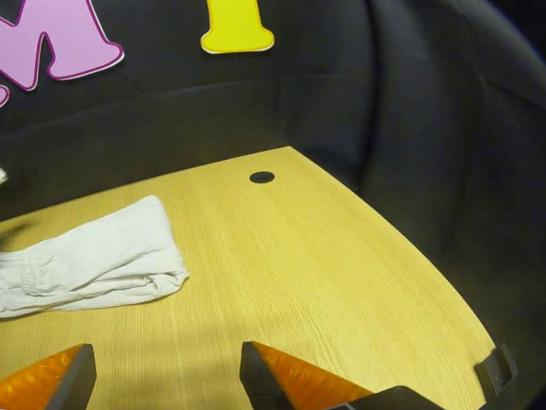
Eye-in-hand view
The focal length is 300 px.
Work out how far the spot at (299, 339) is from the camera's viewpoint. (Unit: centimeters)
31 cm
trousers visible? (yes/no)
Yes
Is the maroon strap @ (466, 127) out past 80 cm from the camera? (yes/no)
Not found
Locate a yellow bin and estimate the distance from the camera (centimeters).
No yellow bin visible
